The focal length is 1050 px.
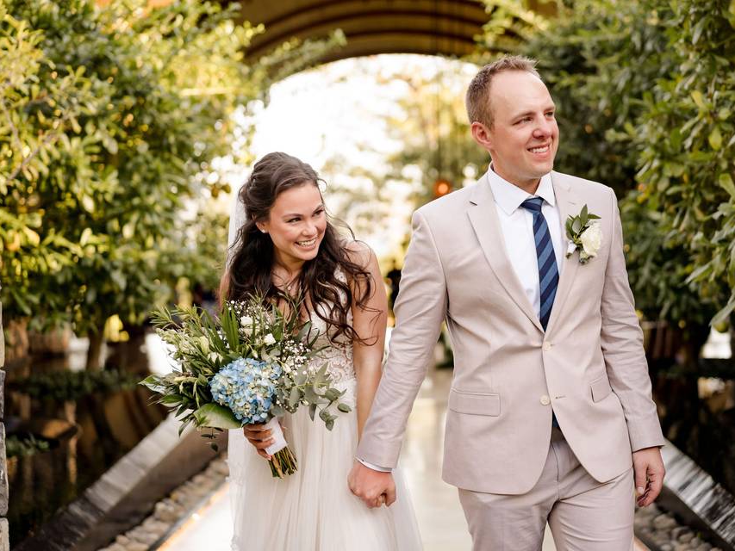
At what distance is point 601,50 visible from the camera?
9972mm

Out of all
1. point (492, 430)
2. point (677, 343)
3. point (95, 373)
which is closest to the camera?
point (492, 430)

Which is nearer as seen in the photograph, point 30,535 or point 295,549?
point 295,549

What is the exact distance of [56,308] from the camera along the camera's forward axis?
318 inches

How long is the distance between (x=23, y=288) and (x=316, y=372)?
3.96 meters

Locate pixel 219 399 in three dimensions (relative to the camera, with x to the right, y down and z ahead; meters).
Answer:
(-0.47, 0.39, 3.34)

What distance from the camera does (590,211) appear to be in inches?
130

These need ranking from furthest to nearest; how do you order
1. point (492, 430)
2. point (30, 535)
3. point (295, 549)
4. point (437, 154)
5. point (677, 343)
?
point (437, 154), point (677, 343), point (30, 535), point (295, 549), point (492, 430)

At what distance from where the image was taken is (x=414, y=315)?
10.6 feet

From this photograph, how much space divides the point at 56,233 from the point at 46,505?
7.78 feet

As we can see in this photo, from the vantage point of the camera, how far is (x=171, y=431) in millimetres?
9429

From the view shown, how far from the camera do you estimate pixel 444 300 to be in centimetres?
325

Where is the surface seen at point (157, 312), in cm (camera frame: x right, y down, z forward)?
(-70, 13, 351)

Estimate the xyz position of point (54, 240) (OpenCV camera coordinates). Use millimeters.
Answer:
(-2072, -231, 6980)

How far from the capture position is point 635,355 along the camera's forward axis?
3283 mm

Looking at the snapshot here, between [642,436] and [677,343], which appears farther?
[677,343]

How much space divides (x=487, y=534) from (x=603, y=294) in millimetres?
839

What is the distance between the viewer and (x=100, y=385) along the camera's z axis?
11358 millimetres

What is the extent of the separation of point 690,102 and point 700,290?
1.44 meters

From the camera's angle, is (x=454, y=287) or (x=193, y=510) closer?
(x=454, y=287)

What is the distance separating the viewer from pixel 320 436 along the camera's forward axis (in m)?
3.83

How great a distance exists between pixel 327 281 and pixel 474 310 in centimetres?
76

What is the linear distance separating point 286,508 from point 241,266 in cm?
91
